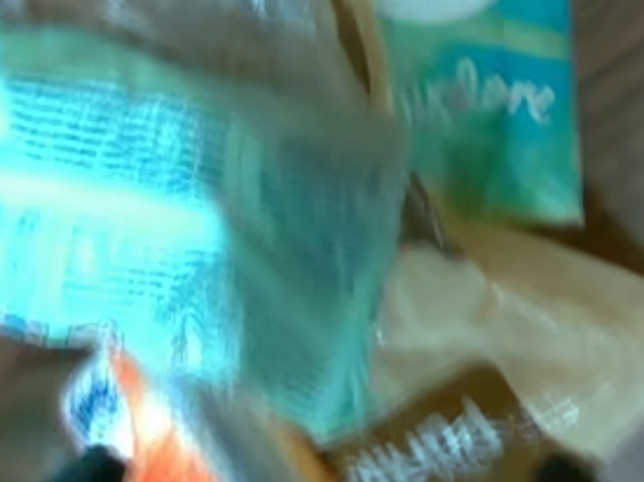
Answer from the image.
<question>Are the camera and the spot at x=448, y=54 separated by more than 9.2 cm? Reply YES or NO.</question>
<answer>YES</answer>
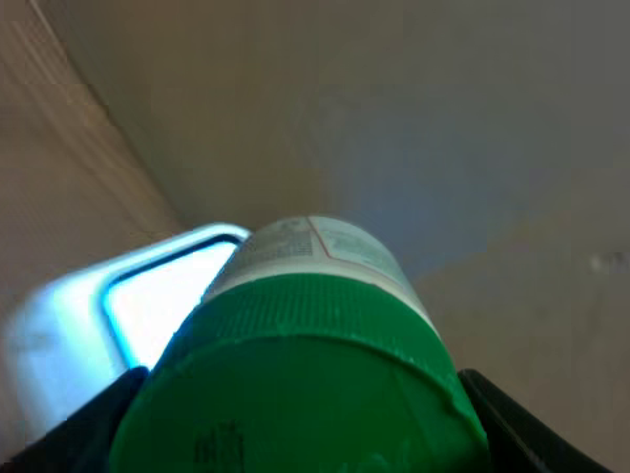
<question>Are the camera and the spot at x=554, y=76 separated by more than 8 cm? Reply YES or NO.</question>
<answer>YES</answer>
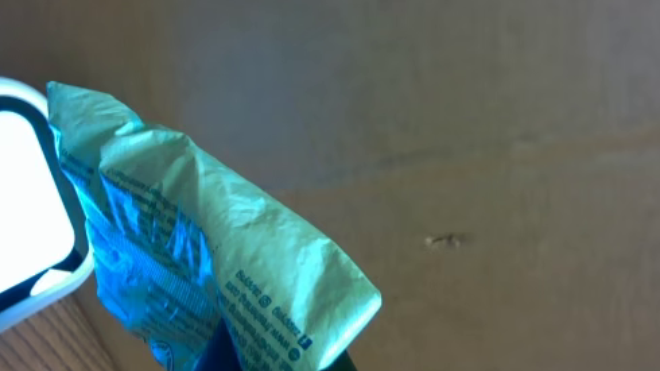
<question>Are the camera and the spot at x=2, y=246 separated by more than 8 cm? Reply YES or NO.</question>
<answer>YES</answer>
